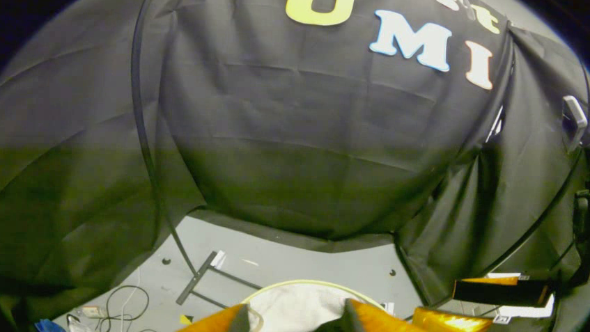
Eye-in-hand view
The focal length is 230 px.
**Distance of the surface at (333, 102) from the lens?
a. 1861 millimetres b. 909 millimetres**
b. 909 millimetres

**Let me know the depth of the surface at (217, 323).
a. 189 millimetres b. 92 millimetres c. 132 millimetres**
b. 92 millimetres

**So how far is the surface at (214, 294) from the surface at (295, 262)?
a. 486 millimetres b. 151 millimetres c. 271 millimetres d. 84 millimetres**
a. 486 millimetres

